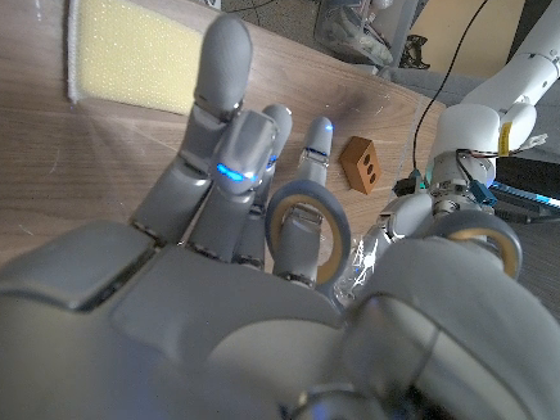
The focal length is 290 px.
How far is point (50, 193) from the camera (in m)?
0.240
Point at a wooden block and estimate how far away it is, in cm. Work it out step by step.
Location: (357, 157)
Opposite edges: (351, 138), (369, 193)
Span in pixels = sqrt((369 - 351)**2 + (193 - 138)**2) = 58 px
Actual span ~ 11.3 cm
Depth = focal length * actual span / span in pixels = 290 * 11.3 / 58 = 56.5 cm
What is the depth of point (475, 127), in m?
0.348
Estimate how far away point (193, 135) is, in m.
0.091
